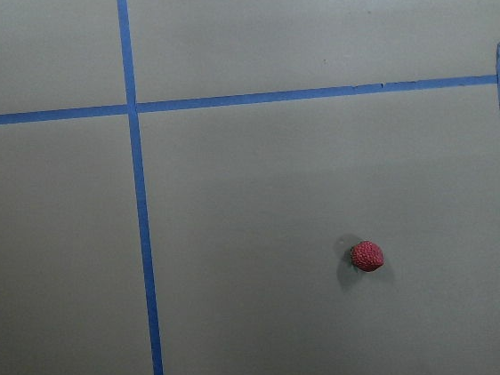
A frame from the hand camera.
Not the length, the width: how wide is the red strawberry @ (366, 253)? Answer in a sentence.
I'd estimate 31 mm.
